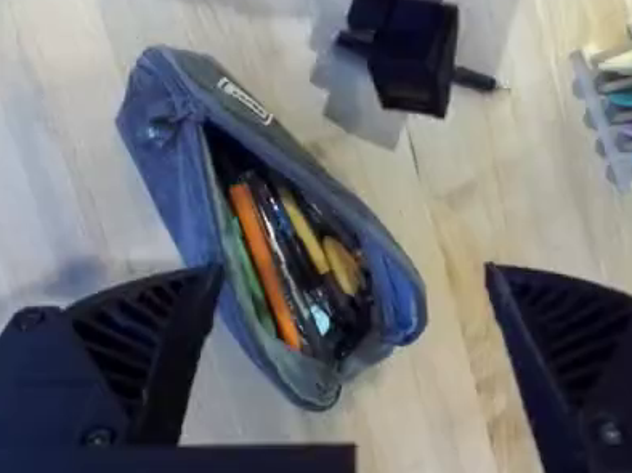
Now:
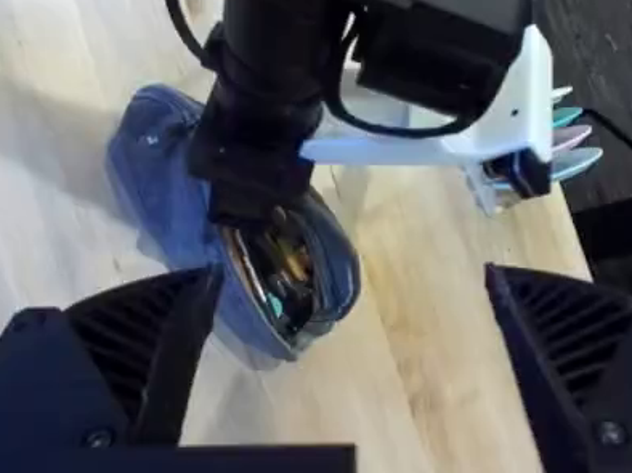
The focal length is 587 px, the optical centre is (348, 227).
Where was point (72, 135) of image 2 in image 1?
[73, 104]
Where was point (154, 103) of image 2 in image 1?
[149, 77]
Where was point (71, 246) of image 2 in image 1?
[73, 245]
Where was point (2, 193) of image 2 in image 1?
out of view
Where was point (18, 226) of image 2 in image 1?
[10, 223]
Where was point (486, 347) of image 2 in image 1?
hidden
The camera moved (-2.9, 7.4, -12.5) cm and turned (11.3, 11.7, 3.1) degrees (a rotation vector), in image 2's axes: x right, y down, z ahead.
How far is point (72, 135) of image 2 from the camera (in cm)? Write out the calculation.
Same point in image 1: (73, 104)
Lens distortion: small
Without the rotation = (73, 104) rotated by (-11.3, -11.7, -3.1) degrees = (-87, 234)
Parallax in x = -87 - 72 = -159 px
Pixels from centre = -87 - 348 = -435 px
Depth = (focal length × move right - pixels from centre × move ahead) / parallax = (587 × (-2.9) - (-435) × (-12.5)) / (-159) = (-1702.3 - 5437.5) / (-159) = -7139.8 / (-159) = 44.9 cm
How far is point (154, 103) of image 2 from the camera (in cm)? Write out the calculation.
Same point in image 1: (149, 77)
Lens distortion: small
Without the rotation = (149, 77) rotated by (-11.3, -11.7, -3.1) degrees = (6, 203)
Parallax in x = 6 - 154 = -148 px
Pixels from centre = 6 - 348 = -342 px
Depth = (focal length × move right - pixels from centre × move ahead) / parallax = (587 × (-2.9) - (-342) × (-12.5)) / (-148) = (-1702.3 - 4275) / (-148) = -5977.3 / (-148) = 40.4 cm
